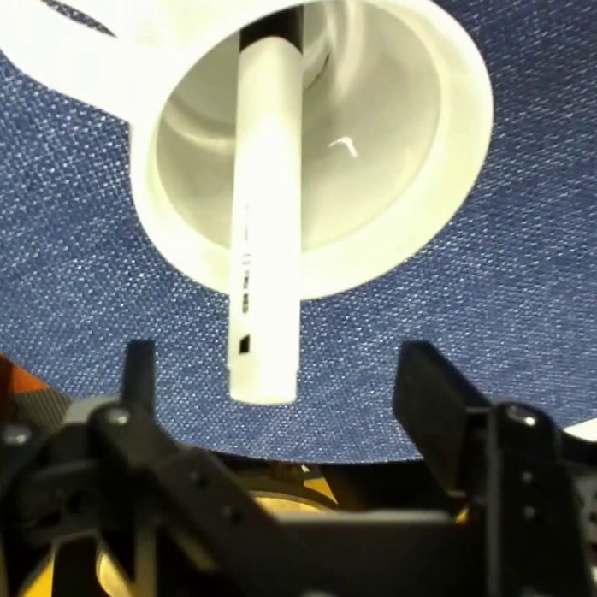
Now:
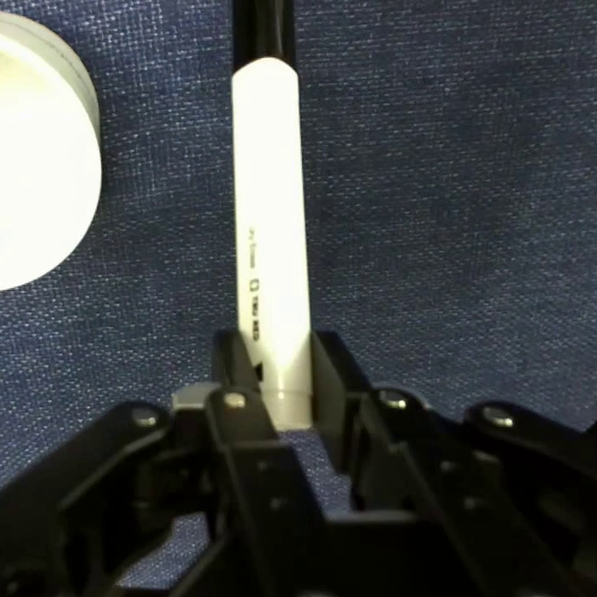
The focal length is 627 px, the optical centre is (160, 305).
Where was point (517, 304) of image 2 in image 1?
out of view
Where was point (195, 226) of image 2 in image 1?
hidden
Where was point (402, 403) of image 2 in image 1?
on the gripper
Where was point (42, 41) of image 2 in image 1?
out of view
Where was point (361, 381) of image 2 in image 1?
on the gripper
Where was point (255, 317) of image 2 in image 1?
moved
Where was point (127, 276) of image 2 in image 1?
hidden
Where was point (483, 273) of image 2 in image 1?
out of view
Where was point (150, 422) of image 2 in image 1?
on the gripper
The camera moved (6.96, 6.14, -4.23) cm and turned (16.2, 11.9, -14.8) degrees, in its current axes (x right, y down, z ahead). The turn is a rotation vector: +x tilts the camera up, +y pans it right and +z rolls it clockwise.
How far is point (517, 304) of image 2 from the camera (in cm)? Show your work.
In image 1: out of view, so can't triangulate
Depth by eye ~ 38.2 cm
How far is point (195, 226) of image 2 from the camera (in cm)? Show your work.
In image 1: hidden, so can't triangulate
Depth by eye ~ 34.1 cm
